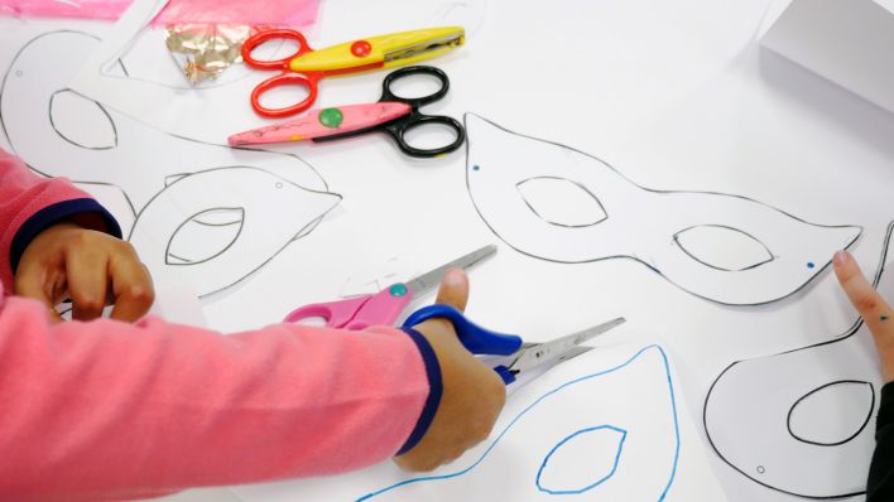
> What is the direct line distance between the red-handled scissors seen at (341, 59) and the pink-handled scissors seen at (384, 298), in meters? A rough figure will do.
Straight line: 0.19 meters.
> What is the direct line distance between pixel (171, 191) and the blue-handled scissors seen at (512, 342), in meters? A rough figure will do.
Straight line: 0.24 meters.
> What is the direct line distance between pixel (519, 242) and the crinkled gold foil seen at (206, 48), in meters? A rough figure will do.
Straight line: 0.27 meters.
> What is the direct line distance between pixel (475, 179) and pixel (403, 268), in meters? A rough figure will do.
Straight line: 0.08 meters.
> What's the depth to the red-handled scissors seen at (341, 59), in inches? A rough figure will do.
26 inches, roughly.
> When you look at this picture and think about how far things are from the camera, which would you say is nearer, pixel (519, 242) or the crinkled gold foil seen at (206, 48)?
Pixel (519, 242) is closest.
